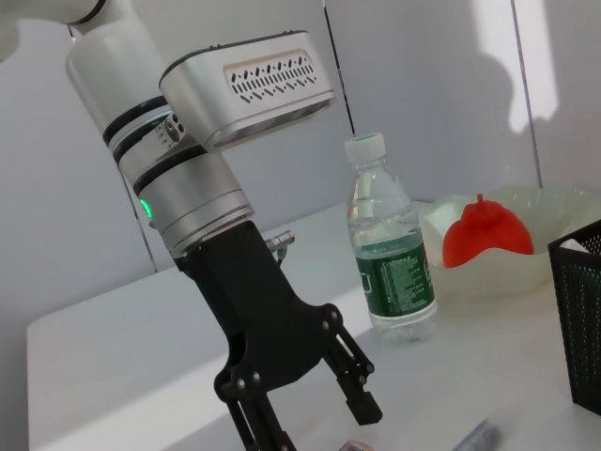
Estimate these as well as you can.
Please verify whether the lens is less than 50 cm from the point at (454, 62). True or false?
false
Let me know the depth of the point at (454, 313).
about 52 cm
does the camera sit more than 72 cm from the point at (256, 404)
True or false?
false
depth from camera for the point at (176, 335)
about 64 cm
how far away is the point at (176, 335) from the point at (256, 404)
about 36 cm
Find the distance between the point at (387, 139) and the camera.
about 93 cm
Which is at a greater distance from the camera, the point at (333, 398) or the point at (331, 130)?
the point at (331, 130)
